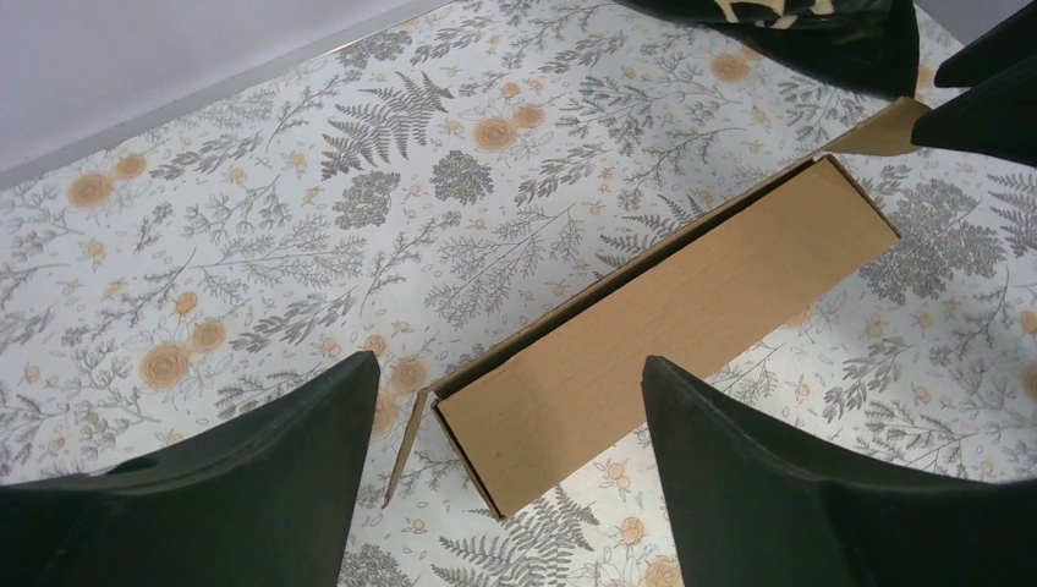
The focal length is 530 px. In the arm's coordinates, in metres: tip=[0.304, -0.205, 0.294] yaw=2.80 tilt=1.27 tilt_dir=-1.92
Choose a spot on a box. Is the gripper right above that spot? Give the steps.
Box: at (538, 404)
Where the gripper would land: (512, 423)
Error right in the picture ≈ 0.012 m
Error up in the picture ≈ 0.008 m
Picture right, in the arm's axes = (cos(yaw), sin(yaw)) = (cos(2.80), sin(2.80)) = (-0.942, 0.335)
Picture up, in the arm's axes = (-sin(yaw), cos(yaw)) = (-0.335, -0.942)
Move = error right * picture right + error up * picture up = 0.012 * (-0.942, 0.335) + 0.008 * (-0.335, -0.942) = (-0.014, -0.004) m
Target = tip + move = (0.304, -0.205) + (-0.014, -0.004) = (0.290, -0.209) m
Distance to move = sqrt((-0.014)^2 + (-0.004)^2) = 0.015 m
Lined up (within 0.02 m)? 0.015 < 0.02, so yes
